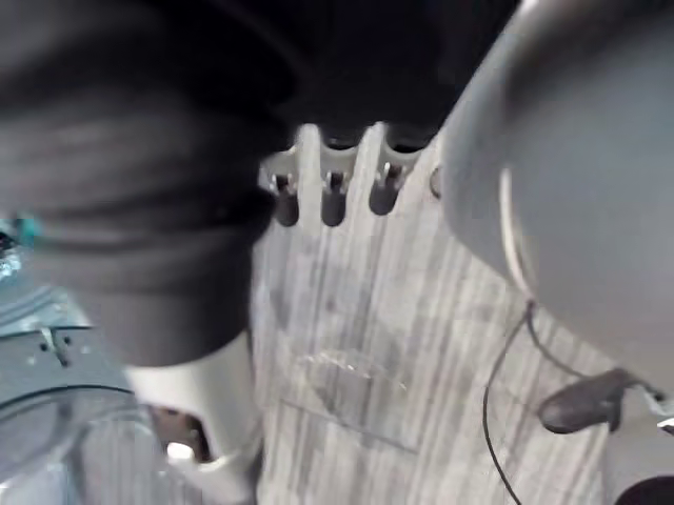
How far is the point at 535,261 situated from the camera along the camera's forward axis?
0.129 meters

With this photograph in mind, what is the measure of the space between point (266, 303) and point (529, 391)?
1.683 ft

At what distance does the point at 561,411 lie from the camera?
1.662ft

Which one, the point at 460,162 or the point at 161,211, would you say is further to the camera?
the point at 460,162

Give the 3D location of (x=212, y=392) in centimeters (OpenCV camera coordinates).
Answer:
(-2.5, 2.8, 6.8)

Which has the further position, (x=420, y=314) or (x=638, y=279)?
(x=420, y=314)

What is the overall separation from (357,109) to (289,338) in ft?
2.121

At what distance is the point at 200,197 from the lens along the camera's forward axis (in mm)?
49

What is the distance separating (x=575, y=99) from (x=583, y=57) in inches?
0.44

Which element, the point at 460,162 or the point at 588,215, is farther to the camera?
the point at 460,162

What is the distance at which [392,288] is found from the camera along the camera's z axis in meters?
0.586

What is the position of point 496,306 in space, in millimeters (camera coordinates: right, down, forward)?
(280, 70, 526)

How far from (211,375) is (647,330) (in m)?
0.130

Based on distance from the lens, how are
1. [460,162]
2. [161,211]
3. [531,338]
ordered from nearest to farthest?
[161,211]
[460,162]
[531,338]

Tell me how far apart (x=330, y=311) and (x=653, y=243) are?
0.569m

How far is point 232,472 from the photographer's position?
8.0 cm

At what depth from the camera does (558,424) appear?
514 millimetres

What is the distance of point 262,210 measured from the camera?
6.0 cm

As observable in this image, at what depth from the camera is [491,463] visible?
1.857 feet

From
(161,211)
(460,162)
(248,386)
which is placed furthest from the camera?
(460,162)

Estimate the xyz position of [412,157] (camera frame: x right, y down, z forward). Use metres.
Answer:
(0.033, -0.042, 0.125)

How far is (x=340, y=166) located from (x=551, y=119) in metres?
0.076

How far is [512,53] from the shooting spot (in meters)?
0.111
